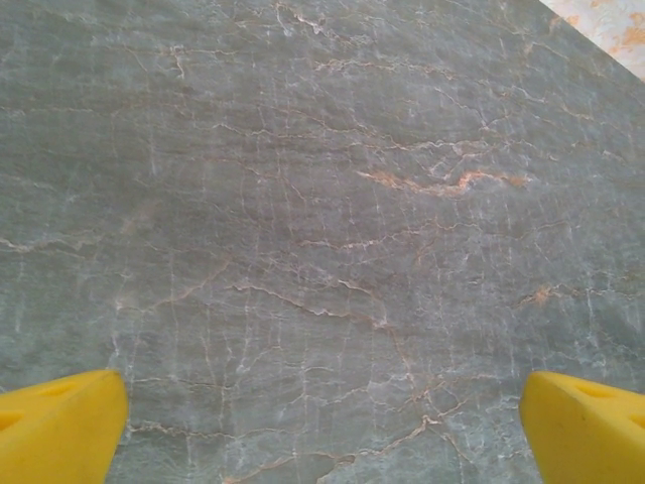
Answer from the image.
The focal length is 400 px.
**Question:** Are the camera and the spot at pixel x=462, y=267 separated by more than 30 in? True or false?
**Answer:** False.

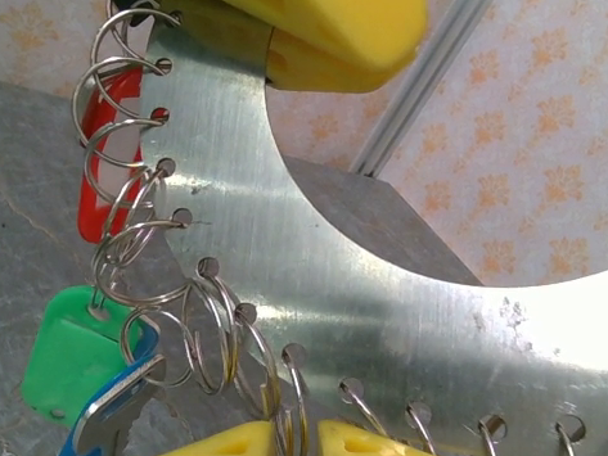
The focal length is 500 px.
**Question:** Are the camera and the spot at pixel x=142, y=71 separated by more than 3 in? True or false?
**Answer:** True.

